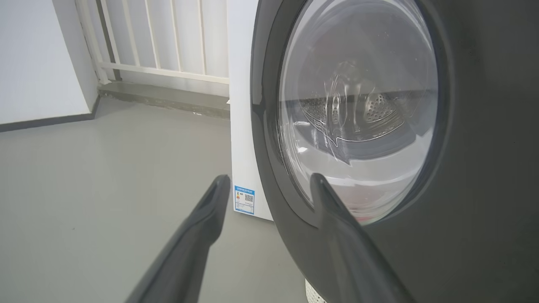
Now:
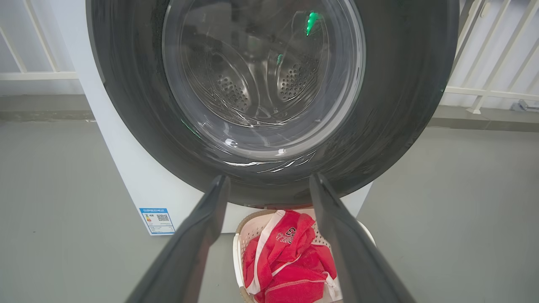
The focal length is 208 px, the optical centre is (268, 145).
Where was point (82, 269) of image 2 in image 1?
[181, 222]
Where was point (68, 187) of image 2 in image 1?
[176, 160]
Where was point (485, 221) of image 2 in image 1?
out of view
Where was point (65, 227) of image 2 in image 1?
[171, 189]
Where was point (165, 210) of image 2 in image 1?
[252, 192]
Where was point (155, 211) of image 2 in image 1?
[245, 191]
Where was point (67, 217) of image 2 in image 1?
[173, 181]
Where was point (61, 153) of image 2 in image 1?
[172, 134]
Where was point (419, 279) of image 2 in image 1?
out of view
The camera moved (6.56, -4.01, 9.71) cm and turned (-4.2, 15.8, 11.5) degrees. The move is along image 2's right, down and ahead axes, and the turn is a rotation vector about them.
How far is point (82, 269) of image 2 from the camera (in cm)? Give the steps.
Same point in image 1: (181, 222)
Lens distortion: too large to triangulate
Estimated depth ~ 50.6 cm
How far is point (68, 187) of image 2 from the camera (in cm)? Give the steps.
Same point in image 1: (176, 160)
Lens distortion: too large to triangulate
Estimated depth ~ 73.3 cm
